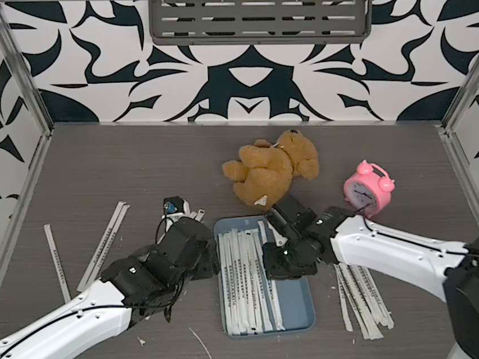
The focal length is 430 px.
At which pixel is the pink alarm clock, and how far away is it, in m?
(368, 192), 0.993 m
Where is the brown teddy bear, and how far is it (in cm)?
(263, 172), 97.6 cm
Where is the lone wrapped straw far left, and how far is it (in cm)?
(49, 233), 100.2 cm
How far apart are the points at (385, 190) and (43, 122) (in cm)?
95.1
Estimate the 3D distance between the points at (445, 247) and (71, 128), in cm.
105.3
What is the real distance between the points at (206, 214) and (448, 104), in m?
0.778
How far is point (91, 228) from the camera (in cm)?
100.4
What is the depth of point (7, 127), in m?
1.066
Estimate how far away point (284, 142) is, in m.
1.067
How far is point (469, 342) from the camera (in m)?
0.493
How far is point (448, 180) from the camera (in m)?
1.133
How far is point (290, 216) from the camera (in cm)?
71.2
